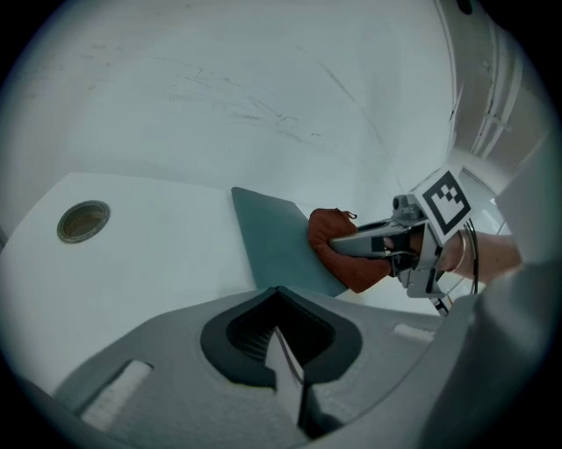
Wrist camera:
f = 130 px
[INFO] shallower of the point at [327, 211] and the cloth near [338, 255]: cloth near [338, 255]
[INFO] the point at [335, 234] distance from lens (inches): 7
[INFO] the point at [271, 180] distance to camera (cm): 29
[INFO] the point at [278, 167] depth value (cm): 27
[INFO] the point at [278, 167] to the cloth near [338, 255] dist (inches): 8
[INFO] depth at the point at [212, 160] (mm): 207
